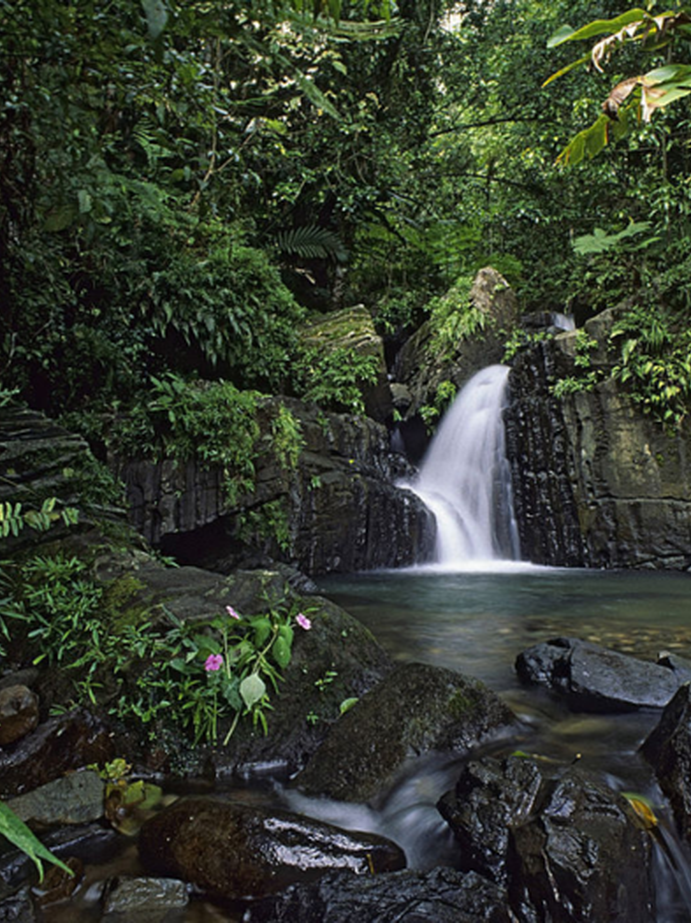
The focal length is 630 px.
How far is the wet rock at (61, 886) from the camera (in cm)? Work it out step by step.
Edge pixels: (33, 898), (84, 870)
Physical span ≈ 18.4 cm
Apparent span = √((84 − 33)² + (898 − 870)²) = 58 px
Distance = focal length × physical span ÷ apparent span = 630 × 18.4 ÷ 58 = 199.9 cm
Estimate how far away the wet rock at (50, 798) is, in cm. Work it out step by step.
Edge pixels: (20, 819), (104, 782)
Physical span ≈ 34.6 cm
Apparent span = √((104 − 20)² + (819 − 782)²) = 92 px
Distance = focal length × physical span ÷ apparent span = 630 × 34.6 ÷ 92 = 236.9 cm
